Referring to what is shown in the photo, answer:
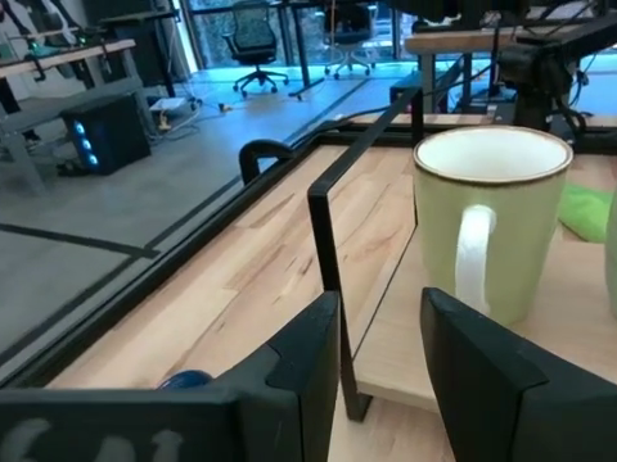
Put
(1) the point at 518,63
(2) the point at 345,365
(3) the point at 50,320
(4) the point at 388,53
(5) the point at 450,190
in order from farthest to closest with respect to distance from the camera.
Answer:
(4) the point at 388,53 > (3) the point at 50,320 > (1) the point at 518,63 > (2) the point at 345,365 > (5) the point at 450,190

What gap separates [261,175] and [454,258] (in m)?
0.455

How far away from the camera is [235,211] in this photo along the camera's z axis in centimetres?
59.0

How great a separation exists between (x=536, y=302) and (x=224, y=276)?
0.314m

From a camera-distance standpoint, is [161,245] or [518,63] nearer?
[518,63]

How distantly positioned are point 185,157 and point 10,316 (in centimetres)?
184.7

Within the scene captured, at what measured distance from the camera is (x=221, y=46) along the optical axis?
5.393m

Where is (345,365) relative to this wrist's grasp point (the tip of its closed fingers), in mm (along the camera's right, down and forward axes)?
(5, 64, 152)

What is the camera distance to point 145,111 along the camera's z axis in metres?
3.684

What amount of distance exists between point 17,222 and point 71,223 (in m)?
0.430

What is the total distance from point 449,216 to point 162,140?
13.199ft

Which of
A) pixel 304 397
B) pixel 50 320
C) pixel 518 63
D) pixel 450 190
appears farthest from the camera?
pixel 50 320

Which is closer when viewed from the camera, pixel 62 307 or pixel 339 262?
pixel 339 262

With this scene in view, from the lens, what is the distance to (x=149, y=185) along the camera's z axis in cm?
305.5

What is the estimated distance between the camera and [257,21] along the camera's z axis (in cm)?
486.8

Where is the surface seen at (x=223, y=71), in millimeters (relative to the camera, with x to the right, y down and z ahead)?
(-1105, -2087, 5532)

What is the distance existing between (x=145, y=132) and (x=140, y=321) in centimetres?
346.7

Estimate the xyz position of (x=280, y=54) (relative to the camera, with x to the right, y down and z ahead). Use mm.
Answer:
(-339, -2223, 5284)

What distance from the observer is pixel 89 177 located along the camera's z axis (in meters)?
3.371

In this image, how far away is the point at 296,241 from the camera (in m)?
0.509

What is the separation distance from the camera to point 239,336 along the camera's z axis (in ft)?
1.255

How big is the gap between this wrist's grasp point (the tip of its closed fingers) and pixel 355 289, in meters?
0.311

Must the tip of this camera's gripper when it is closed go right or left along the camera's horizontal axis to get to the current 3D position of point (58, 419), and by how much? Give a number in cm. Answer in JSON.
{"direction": "left", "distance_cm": 4.0}

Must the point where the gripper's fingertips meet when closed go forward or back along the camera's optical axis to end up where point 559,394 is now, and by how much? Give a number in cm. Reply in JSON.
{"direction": "back", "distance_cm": 5.5}

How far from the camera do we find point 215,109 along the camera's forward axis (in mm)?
4628

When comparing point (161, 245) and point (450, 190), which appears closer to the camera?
point (450, 190)

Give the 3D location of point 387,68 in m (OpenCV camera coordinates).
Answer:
(0.950, -1.946, 4.934)
